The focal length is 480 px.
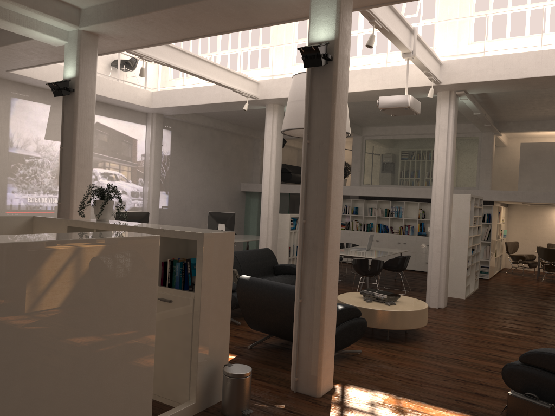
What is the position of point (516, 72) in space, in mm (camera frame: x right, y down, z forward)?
(4791, -2725, 9645)

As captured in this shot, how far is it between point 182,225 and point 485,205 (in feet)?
35.2

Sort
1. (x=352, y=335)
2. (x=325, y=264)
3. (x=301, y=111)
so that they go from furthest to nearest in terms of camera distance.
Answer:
1. (x=301, y=111)
2. (x=352, y=335)
3. (x=325, y=264)

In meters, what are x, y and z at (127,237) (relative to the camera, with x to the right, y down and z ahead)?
(-1.30, 0.26, 4.16)

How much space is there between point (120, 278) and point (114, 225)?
1.79 m

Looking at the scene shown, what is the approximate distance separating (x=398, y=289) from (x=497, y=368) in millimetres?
6277

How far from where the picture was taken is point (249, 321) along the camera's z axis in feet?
24.1

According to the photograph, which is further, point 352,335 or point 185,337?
point 352,335

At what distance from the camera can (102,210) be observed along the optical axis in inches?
237

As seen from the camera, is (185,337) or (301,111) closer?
(185,337)

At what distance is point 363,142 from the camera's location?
1898cm

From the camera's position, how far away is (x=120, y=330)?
4146 millimetres

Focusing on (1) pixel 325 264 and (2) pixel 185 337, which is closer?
(2) pixel 185 337

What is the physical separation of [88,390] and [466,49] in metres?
10.7

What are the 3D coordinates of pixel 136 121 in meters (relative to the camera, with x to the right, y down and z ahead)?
(-4.62, -2.85, 15.73)

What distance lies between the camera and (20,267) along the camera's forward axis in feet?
11.0

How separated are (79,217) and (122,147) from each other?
7523 millimetres

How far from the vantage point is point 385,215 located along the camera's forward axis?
58.8ft

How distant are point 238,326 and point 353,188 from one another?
34.4 ft

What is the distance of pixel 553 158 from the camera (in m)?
15.9

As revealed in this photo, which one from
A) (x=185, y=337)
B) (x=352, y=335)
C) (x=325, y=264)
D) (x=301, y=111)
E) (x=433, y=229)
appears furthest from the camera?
(x=433, y=229)

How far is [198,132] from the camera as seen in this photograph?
18.3m

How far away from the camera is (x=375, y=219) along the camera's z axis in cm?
1843
